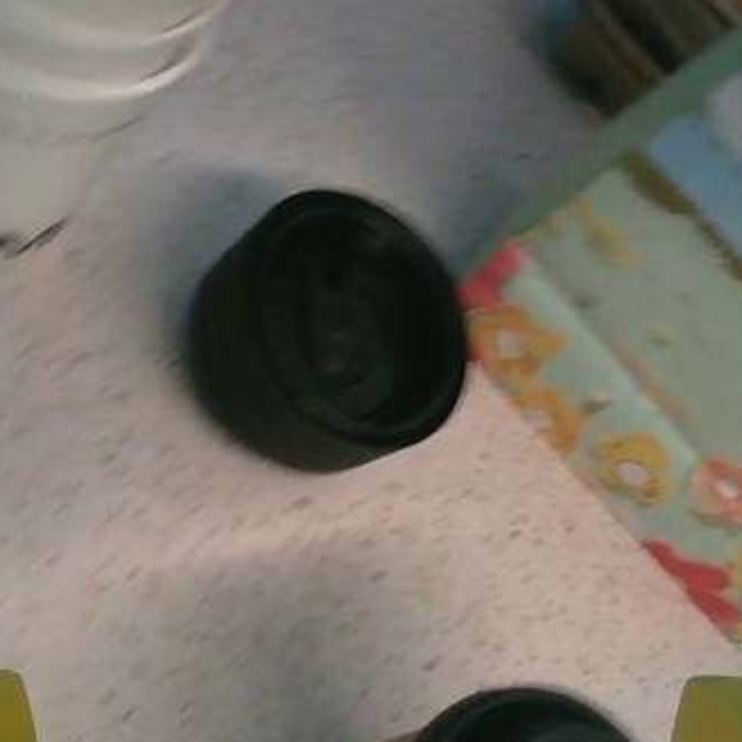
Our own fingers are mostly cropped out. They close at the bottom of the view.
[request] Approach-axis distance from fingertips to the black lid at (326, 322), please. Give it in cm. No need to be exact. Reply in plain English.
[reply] The fingertips would draw even with the black lid at (326, 322) after a forward move of 21 centimeters.
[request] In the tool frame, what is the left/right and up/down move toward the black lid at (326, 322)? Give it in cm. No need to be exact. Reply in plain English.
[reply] Aligning the claw with the black lid at (326, 322) in gripper coordinates takes 1 centimeter left and 4 centimeters down.
